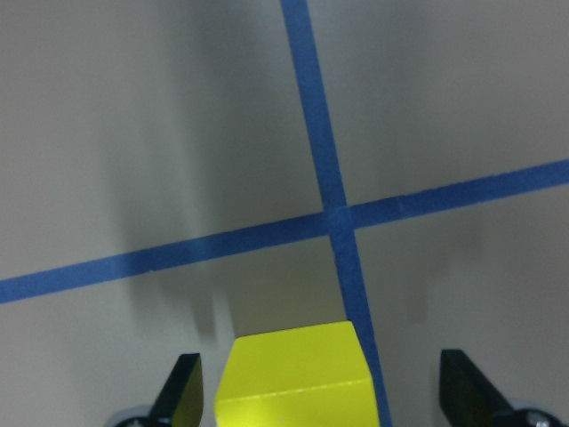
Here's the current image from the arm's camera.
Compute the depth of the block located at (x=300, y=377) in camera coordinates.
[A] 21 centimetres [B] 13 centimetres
B
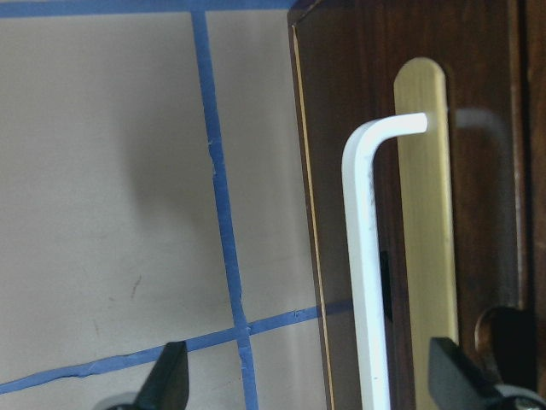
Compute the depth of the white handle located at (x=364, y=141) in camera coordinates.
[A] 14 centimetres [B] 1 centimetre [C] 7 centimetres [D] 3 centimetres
A
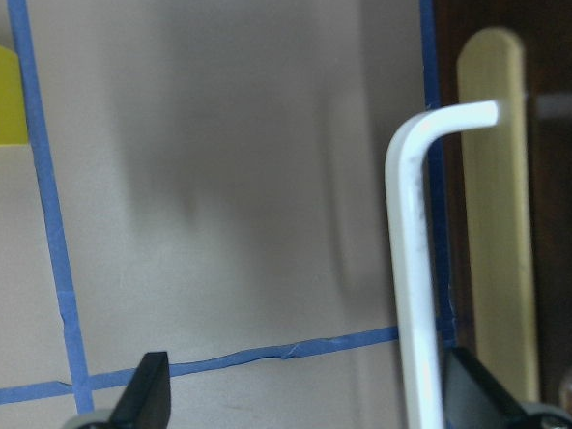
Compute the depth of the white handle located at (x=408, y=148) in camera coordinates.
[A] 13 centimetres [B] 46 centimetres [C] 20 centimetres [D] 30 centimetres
A
